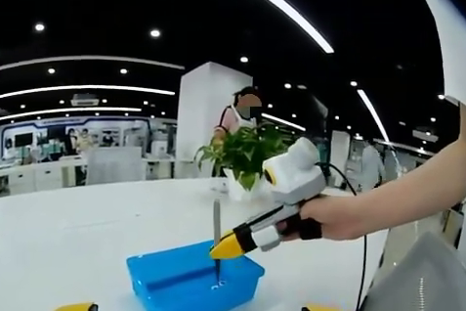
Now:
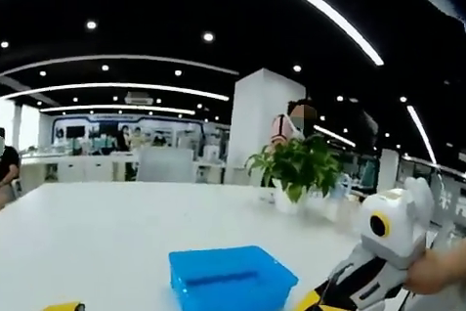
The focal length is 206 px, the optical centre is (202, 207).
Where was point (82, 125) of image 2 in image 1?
[30, 132]
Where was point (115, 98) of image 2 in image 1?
[62, 101]
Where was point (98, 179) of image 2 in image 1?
[48, 187]
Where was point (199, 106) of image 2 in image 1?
[145, 102]
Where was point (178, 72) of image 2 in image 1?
[123, 71]
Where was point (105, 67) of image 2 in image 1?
[51, 71]
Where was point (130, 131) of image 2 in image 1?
[77, 134]
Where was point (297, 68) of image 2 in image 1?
[244, 60]
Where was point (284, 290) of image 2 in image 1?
[252, 282]
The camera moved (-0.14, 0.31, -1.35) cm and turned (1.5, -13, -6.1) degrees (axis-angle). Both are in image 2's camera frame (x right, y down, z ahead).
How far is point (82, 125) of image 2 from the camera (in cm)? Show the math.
Match in image 1: (30, 132)
Lens distortion: too large to triangulate
Estimated depth ≈ 435.6 cm
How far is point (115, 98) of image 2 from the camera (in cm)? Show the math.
Match in image 1: (62, 101)
Lens distortion: too large to triangulate
Estimated depth ≈ 440.5 cm
